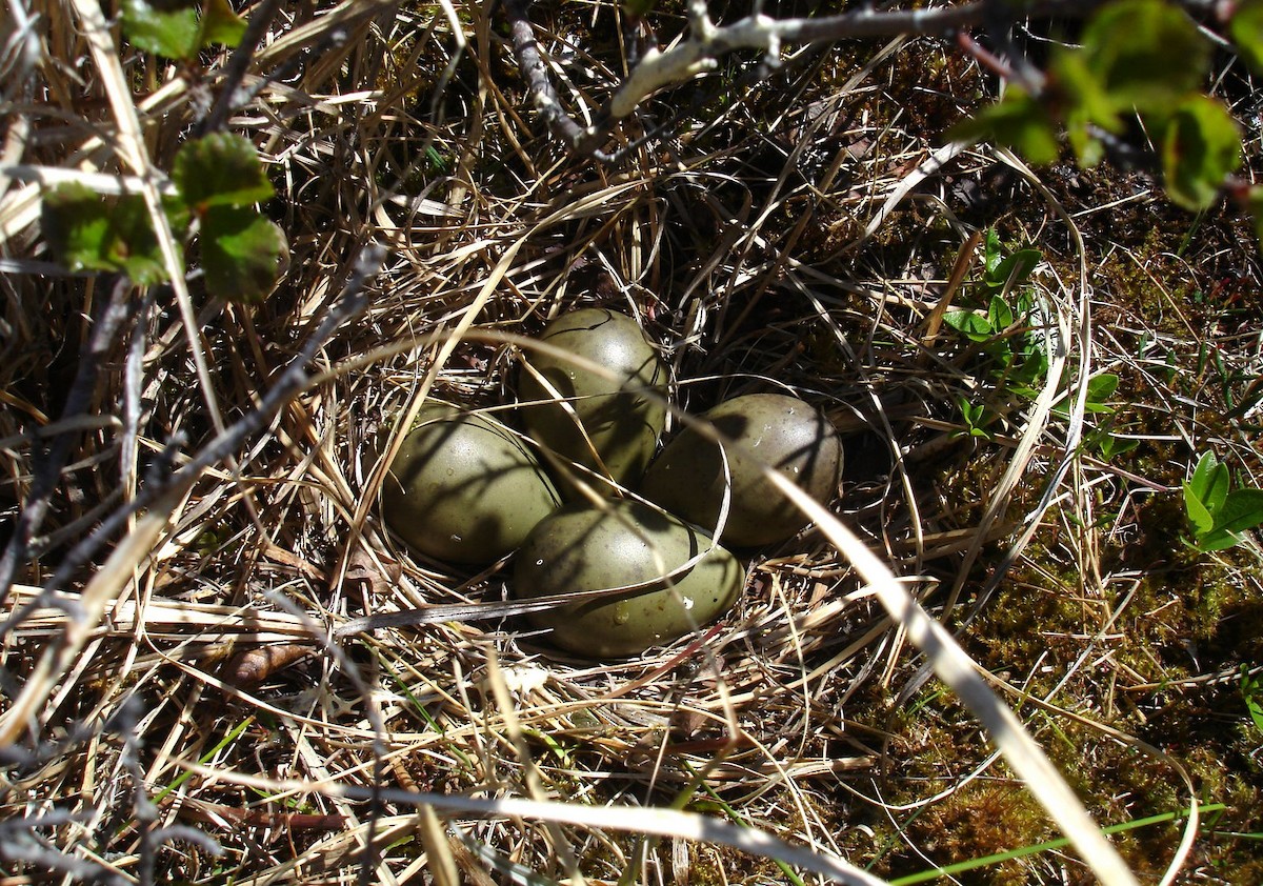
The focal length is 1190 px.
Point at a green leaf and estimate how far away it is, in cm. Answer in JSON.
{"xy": [102, 234], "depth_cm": 20.1}
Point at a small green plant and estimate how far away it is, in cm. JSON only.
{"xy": [1005, 317], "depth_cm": 29.6}
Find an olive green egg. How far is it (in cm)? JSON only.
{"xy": [624, 564], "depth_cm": 28.3}
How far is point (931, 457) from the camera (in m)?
0.311
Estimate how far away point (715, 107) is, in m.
0.315
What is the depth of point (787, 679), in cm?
29.5
